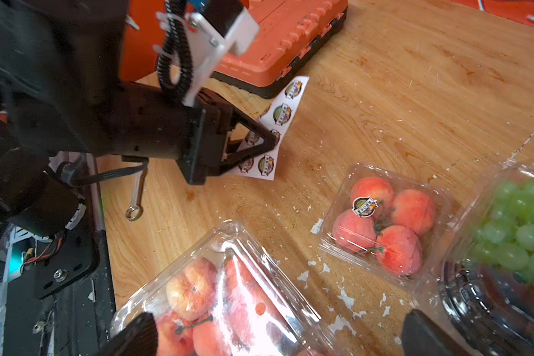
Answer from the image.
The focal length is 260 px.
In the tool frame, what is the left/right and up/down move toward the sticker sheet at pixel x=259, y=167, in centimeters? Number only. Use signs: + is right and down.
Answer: (-3.2, 5.4)
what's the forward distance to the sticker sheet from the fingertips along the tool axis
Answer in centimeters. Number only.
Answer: 25.4
